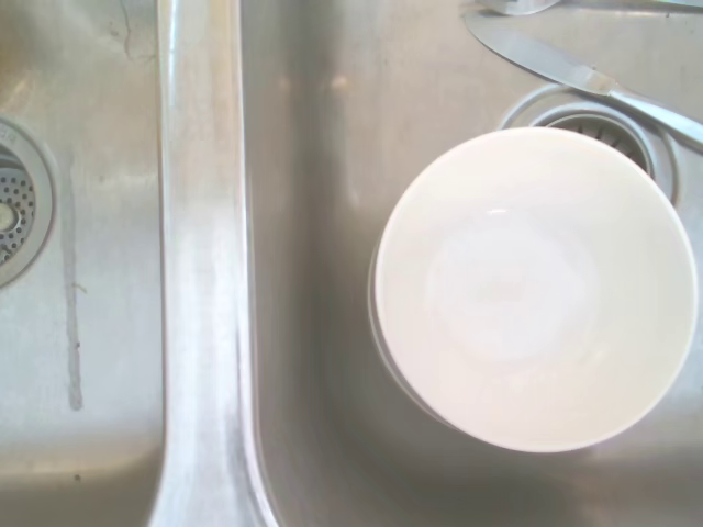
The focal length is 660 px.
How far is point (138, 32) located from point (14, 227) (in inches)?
6.19

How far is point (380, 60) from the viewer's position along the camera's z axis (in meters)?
0.435

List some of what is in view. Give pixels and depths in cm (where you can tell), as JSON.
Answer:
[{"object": "white bowl", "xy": [533, 287]}, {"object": "knife", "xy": [570, 71], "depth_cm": 43.0}]

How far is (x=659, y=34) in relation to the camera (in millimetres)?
431

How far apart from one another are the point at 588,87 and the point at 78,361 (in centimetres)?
38.0

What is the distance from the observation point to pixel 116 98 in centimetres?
45.0

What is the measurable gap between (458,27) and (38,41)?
0.284 metres

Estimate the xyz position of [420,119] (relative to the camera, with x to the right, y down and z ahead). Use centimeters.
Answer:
(3.9, -9.8, 43.5)

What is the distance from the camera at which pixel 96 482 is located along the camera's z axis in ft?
1.416

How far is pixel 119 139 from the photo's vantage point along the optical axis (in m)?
0.448

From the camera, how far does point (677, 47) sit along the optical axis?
431 millimetres

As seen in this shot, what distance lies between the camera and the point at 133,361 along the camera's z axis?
441 mm

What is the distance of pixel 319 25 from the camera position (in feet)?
1.413

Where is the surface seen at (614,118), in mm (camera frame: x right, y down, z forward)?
(164, -97, 430)

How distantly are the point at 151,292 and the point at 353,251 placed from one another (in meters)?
0.138
